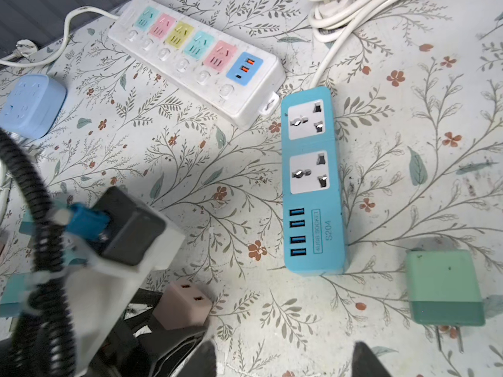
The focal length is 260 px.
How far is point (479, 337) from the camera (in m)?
0.180
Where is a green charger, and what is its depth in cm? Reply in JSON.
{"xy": [445, 289], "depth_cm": 17.3}
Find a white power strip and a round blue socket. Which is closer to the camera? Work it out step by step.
White power strip: pixel (198, 57), depth ≈ 31.2 cm
Round blue socket: pixel (31, 105), depth ≈ 40.6 cm
Comparison: 31.2 < 40.6
Answer: white power strip
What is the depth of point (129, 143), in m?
0.355
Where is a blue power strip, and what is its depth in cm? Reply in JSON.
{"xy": [311, 182], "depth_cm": 22.1}
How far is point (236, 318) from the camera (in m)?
0.239
